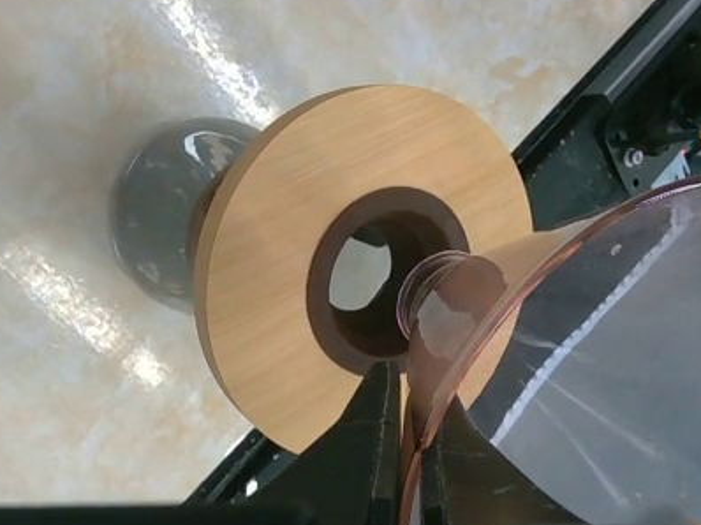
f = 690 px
How far would I have to move to get from pixel (13, 164) to pixel (446, 182) in a straight line?
(A) 115 millimeters
(B) 273 millimeters
(C) 177 millimeters

C

Of pixel (446, 182) and pixel (210, 9), which sits deeper in the scene?
(A) pixel (210, 9)
(B) pixel (446, 182)

A

How far is pixel (185, 353) from me, looking through this camera?
(A) 168 millimeters
(B) 84 millimeters
(C) 337 millimeters
(D) 678 millimeters

C

